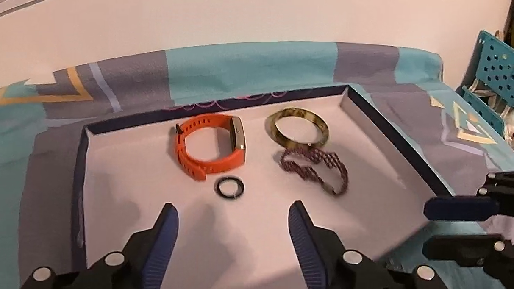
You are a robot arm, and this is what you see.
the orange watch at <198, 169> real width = 6 cm
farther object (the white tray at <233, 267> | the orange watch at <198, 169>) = The orange watch
